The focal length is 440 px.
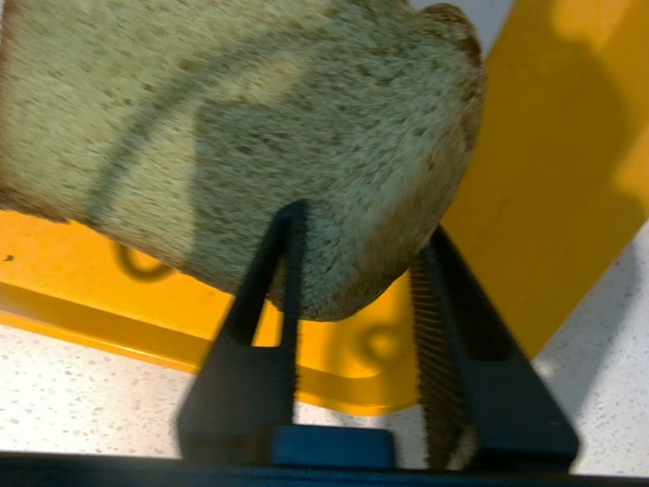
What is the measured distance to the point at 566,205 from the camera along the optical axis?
0.16 metres

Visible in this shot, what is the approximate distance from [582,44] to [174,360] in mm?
204

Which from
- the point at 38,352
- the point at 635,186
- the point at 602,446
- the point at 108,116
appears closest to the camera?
the point at 108,116

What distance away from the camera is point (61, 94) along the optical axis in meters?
0.11

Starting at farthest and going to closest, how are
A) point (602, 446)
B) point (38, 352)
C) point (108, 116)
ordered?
point (602, 446) > point (38, 352) > point (108, 116)

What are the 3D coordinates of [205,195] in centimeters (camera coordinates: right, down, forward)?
(-3.2, -1.3, 11.7)

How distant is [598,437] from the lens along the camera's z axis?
0.27 meters

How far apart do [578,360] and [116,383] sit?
0.24m

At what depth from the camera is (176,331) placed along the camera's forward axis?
198mm

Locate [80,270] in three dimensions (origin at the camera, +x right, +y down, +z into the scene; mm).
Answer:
(-103, 11, 180)

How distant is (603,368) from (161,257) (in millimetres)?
239

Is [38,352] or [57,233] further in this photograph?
[38,352]

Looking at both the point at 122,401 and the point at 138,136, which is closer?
the point at 138,136

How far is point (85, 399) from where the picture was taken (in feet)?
0.71

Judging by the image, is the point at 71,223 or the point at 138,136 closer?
the point at 138,136

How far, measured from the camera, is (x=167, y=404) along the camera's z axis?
0.735 ft

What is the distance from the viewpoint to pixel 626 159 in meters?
0.15

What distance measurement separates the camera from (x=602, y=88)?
0.15 metres

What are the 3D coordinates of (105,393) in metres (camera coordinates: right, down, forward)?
(-0.111, 0.076, 0.217)

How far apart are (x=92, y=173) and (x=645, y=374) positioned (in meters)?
0.29

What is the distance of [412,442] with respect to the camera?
249 millimetres

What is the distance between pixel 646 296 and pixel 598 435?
10.8 cm
